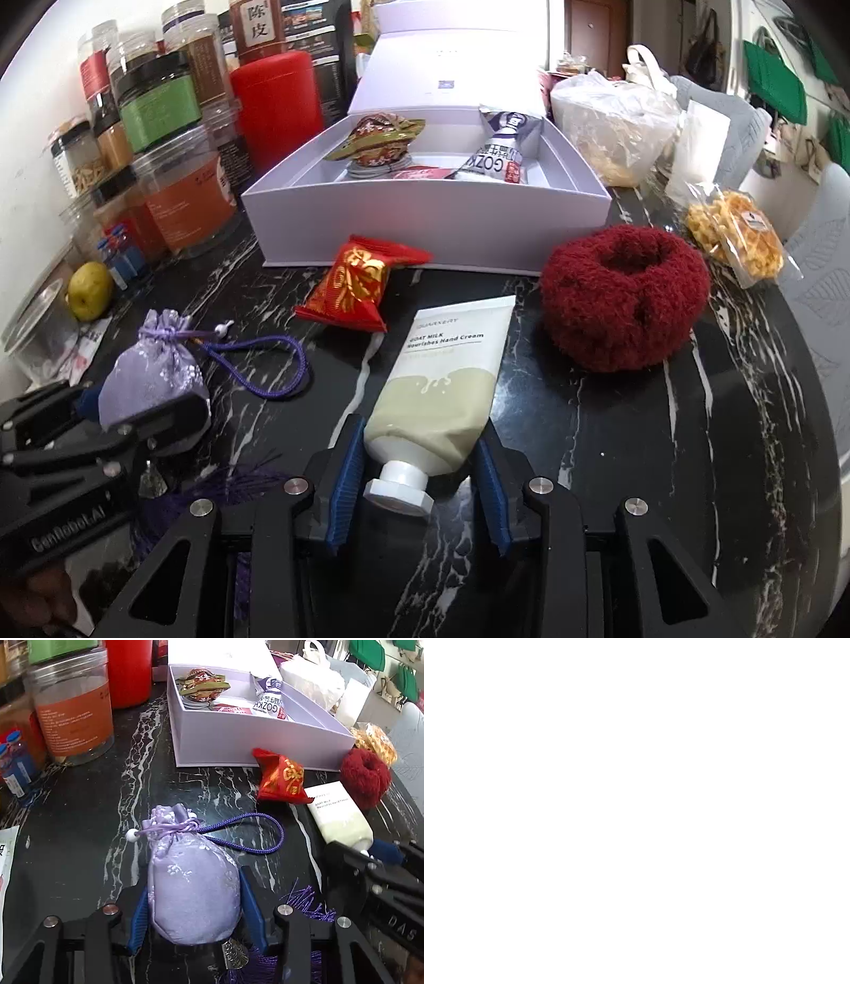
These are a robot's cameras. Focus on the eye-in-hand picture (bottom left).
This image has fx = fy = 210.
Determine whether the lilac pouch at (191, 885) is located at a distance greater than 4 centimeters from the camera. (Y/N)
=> Y
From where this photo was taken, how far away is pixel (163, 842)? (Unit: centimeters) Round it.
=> Looking through the camera, pixel (163, 842) is about 10 centimeters away.
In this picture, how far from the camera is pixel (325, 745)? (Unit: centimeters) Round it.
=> The camera sees pixel (325, 745) at a depth of 21 centimeters.
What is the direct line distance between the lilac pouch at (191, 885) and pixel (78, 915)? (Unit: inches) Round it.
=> Measured point to point, the lilac pouch at (191, 885) and pixel (78, 915) are 3 inches apart.
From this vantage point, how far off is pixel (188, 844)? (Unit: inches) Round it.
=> Measured from the camera, pixel (188, 844) is 4 inches away.
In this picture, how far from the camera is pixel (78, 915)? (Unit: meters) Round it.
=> The distance between the lens and pixel (78, 915) is 0.10 meters.
